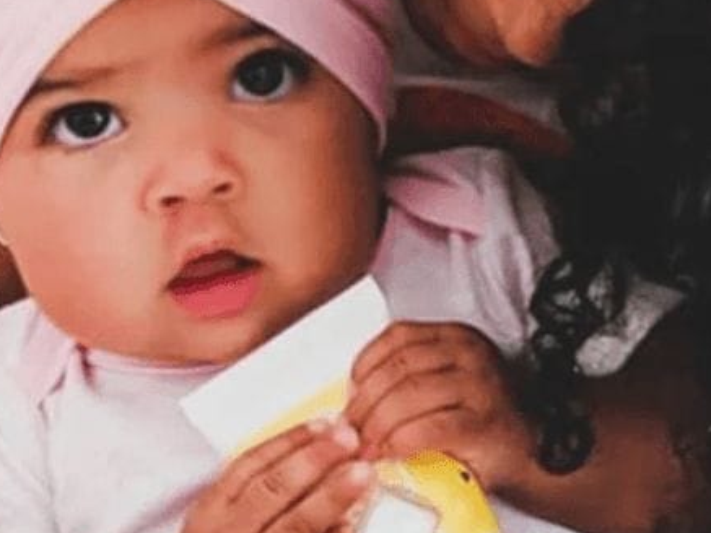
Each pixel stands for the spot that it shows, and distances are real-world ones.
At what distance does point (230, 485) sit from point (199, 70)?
0.48 feet

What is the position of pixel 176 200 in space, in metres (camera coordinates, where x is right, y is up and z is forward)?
(-0.06, 0.02, 0.73)

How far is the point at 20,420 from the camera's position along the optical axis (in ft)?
2.71

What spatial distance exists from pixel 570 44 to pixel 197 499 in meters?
0.20

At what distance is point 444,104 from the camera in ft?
2.86

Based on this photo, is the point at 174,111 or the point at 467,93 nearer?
the point at 174,111

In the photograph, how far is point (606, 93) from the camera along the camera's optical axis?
727 millimetres

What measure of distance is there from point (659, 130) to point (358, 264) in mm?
114

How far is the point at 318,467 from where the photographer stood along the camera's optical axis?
0.67 m

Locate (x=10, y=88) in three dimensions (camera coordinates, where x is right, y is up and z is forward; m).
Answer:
(-0.11, 0.06, 0.73)

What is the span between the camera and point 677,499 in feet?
2.59

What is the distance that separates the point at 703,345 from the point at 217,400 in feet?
0.63

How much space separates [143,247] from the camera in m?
0.73

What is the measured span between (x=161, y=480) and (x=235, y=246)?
0.32 feet

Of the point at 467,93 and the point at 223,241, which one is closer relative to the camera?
the point at 223,241

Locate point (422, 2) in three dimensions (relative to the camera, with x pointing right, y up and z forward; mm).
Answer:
(23, 93, 784)

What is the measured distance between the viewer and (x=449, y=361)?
0.73 m

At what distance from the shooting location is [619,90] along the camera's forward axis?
0.73 metres

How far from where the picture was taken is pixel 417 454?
27.6 inches

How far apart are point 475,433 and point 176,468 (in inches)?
4.4
